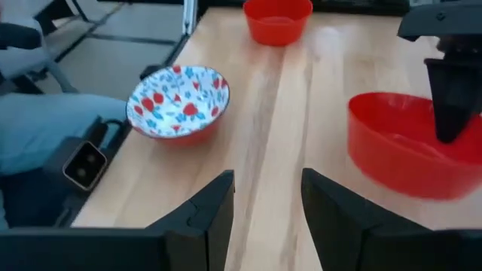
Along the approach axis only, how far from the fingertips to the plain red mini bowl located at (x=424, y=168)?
about 5.2 cm
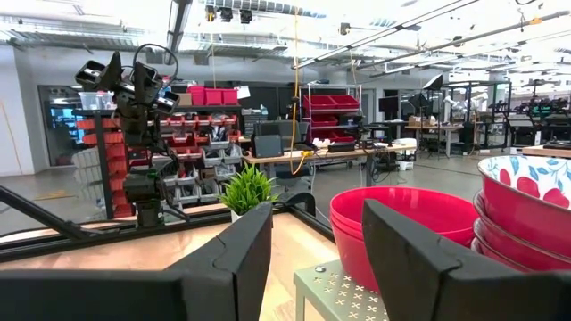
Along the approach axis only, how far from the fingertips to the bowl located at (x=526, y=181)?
about 7.9 cm
